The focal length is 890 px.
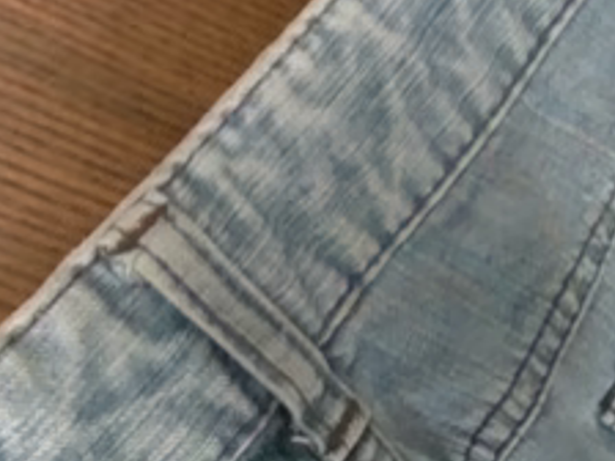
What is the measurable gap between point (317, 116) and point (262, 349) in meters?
0.044

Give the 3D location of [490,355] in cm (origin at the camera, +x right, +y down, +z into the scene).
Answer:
(3.7, 2.5, 17.9)

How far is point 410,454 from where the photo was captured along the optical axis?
0.178 metres

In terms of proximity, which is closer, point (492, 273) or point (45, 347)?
point (45, 347)

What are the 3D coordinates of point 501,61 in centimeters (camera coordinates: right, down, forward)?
(3.8, -3.3, 17.3)

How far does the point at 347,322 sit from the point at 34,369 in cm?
5.8

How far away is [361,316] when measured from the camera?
17.1 cm

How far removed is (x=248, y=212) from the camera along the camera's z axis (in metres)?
0.163

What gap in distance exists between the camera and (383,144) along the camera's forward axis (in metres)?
0.168

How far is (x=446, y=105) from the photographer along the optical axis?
0.171 m

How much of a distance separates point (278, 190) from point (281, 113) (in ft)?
0.046

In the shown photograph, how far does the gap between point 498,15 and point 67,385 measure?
0.105m

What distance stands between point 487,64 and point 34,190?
0.088 metres

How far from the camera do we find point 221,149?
0.536 ft

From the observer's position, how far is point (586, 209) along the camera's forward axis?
0.183m

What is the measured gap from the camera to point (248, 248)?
0.163 metres

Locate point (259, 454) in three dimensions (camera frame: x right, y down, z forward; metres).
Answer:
(-0.009, 0.043, 0.168)

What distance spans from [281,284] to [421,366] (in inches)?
1.32

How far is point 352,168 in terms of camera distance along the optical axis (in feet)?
0.548
